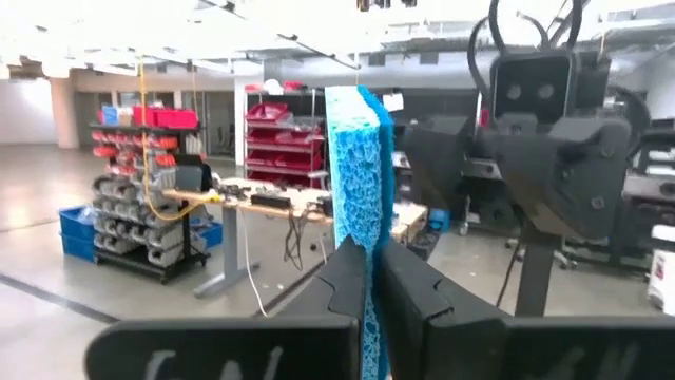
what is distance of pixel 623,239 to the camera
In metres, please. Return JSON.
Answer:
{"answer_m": 0.17}
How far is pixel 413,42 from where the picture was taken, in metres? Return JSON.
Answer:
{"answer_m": 5.05}
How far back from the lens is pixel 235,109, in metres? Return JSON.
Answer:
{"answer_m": 5.82}
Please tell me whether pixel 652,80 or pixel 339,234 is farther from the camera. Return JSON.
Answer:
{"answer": "pixel 652,80"}
